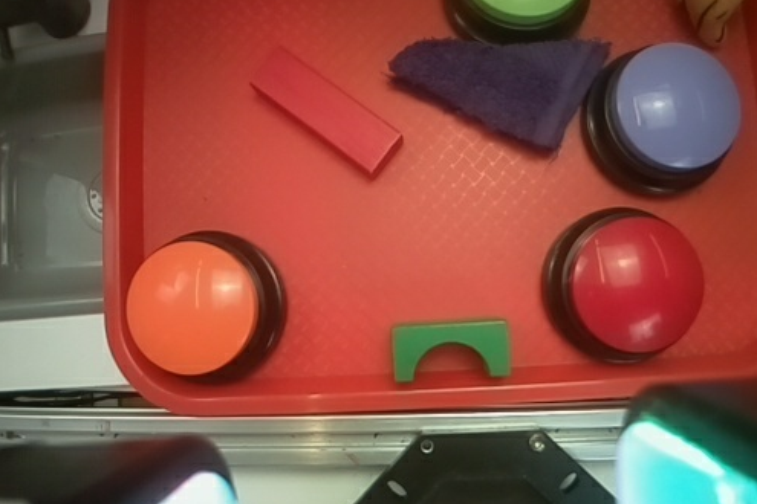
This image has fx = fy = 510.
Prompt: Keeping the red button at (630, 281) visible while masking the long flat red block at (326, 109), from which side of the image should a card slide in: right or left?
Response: left

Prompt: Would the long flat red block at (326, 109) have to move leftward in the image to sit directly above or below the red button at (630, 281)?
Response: no

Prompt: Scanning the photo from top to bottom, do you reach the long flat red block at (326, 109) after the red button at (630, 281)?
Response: no

